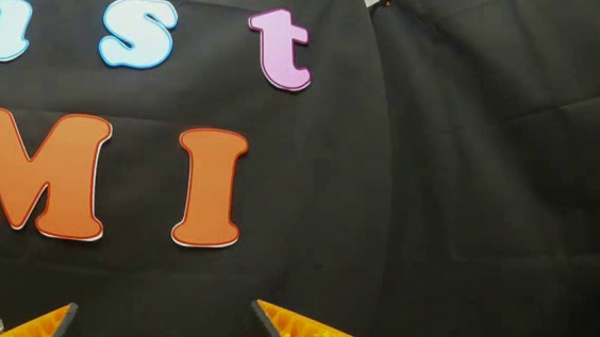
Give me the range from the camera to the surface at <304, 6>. 90.0cm.
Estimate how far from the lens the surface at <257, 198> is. 74.5cm.
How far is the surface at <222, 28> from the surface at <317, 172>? 45.7cm.
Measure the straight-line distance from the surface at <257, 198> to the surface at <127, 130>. 32.7cm.
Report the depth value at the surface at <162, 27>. 68.6cm.
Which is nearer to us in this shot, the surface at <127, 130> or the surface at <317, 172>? The surface at <127, 130>.
